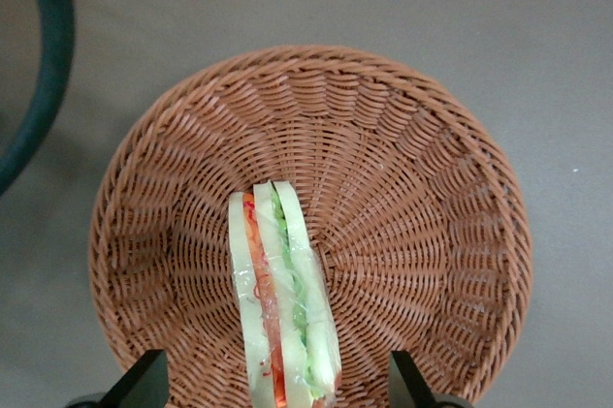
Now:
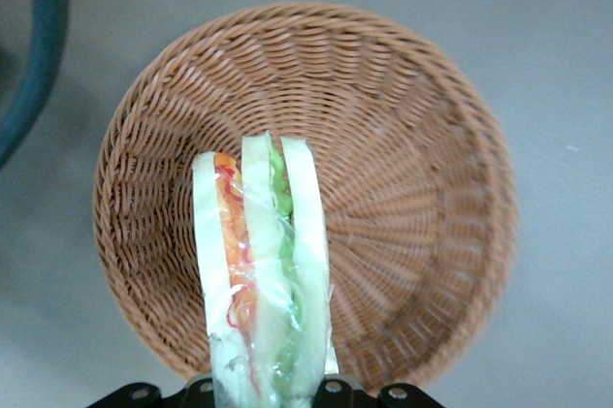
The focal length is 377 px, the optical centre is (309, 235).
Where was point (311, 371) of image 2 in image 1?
moved
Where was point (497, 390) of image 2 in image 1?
out of view
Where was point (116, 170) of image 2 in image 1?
[112, 225]
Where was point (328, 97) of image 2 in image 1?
[327, 135]
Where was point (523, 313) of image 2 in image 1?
[539, 338]
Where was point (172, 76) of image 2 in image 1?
[167, 125]
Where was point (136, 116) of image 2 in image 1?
[131, 169]
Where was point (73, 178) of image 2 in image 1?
[64, 233]
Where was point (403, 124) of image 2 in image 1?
[404, 157]
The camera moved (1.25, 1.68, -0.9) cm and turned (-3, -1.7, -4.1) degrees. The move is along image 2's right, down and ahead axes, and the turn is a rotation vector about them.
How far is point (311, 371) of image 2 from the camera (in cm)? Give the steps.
Same point in image 1: it moved, so can't triangulate
Depth by eye ≈ 11.6 cm
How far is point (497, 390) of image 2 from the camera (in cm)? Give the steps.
Same point in image 1: out of view, so can't triangulate
Depth by eye ≈ 33.3 cm
